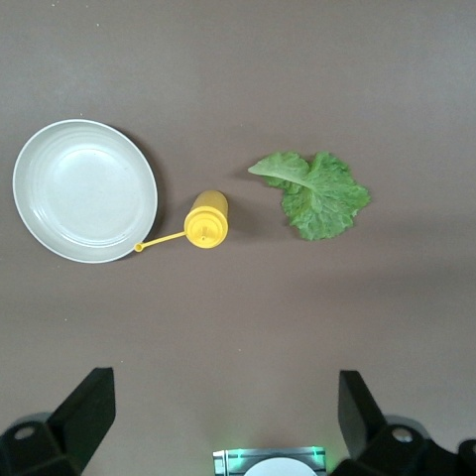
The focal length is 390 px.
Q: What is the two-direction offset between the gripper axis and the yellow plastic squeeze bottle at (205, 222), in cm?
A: 4.0 cm left, then 4.9 cm up
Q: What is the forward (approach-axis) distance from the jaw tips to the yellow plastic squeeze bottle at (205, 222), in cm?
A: about 25.4 cm
